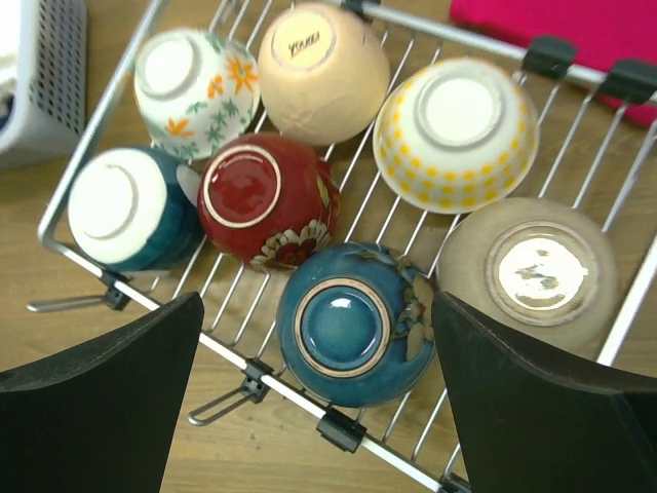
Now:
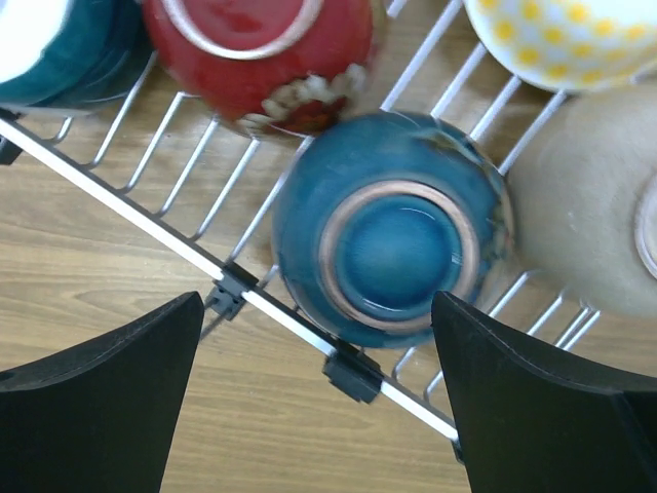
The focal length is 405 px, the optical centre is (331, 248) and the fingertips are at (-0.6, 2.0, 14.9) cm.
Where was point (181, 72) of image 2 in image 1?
[219, 241]
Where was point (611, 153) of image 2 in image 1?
[469, 244]
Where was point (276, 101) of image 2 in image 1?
[268, 246]
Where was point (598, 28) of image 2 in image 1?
[447, 176]
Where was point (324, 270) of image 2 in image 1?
[298, 340]
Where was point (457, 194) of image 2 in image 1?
[372, 282]
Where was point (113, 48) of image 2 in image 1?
[183, 233]
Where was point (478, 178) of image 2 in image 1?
[390, 272]
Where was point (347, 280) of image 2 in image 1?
[313, 346]
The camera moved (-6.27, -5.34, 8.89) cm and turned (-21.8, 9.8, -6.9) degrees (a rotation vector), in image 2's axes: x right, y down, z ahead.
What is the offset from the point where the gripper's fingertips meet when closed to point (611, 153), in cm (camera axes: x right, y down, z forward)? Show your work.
Match in image 1: (469, 244)
Lens distortion: small
With the camera's turn undone = (469, 244) rotated by (21.8, -9.8, 6.9) degrees = (411, 99)
Disparity in x = 411 - 611 = -200 px
Pixels from centre = 411 - 331 = 80 px
Depth = (focal length × move right - pixels from centre × move ahead) / disparity = (405 × (-6.27) - 80 × 8.89) / (-200) = (-2539.35 - 711.2) / (-200) = -3250.55 / (-200) = 16.3 cm
Right of the camera ≈ 11.5 cm
Down from the camera ≈ -3.9 cm
From the fingertips = (right, down, depth) - fingertips = (11.5, -3.9, 16.3) - (-0.6, 2.0, 14.9) = (12.1, -5.9, 1.4) cm
Between the fingers? no
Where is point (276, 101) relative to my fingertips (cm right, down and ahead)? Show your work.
Match in image 1: (268, 246)
Lens distortion: small
With the camera's turn undone = (268, 246) rotated by (21.8, -9.8, 6.9) degrees = (196, 66)
Disparity in x = 196 - 276 = -80 px
Pixels from centre = 196 - 331 = -135 px
Depth = (focal length × move right - pixels from centre × move ahead) / disparity = (405 × (-6.27) - (-135) × 8.89) / (-80) = (-2539.35 - (-1200.15)) / (-80) = -1339.2 / (-80) = 16.7 cm
Right of the camera = (x - centre x) × depth / focal length = (276 - 331) × 16.7 / 405 = -2.3 cm
Down from the camera = (y - centre y) × depth / focal length = (101 - 248) × 16.7 / 405 = -6.1 cm
From the fingertips = (right, down, depth) - fingertips = (-2.3, -6.1, 16.7) - (-0.6, 2.0, 14.9) = (-1.7, -8.1, 1.8) cm
Between the fingers? no
